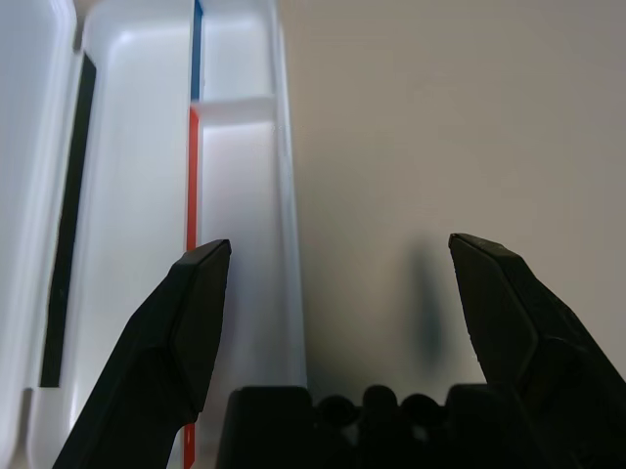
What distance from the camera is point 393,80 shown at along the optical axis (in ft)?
0.560

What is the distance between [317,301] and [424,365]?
44 millimetres

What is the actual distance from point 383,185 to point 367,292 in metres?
0.044

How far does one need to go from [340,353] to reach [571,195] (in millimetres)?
110

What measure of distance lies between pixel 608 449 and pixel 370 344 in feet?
0.257

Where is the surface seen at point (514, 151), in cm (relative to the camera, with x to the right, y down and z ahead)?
(8.2, -3.4, 15.7)

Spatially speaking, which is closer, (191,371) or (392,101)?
(191,371)

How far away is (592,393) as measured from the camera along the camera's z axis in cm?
6.9

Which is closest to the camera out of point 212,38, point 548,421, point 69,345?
point 548,421

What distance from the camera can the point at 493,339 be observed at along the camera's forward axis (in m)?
0.094

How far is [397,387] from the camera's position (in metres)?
0.133

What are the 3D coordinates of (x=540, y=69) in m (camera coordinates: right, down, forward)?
(0.102, -0.075, 0.174)

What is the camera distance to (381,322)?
13.9 cm

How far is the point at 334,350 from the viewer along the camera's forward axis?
0.138 meters

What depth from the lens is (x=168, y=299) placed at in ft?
0.288

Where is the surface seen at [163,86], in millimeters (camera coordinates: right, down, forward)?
(-69, -69, 178)

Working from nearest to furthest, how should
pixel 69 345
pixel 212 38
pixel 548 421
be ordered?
1. pixel 548 421
2. pixel 69 345
3. pixel 212 38

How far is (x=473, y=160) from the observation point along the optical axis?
156 millimetres

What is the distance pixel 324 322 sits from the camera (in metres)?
0.141

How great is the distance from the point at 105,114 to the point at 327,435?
0.174 m

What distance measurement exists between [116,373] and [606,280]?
0.534 feet

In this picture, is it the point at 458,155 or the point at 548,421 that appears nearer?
the point at 548,421

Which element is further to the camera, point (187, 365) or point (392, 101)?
point (392, 101)
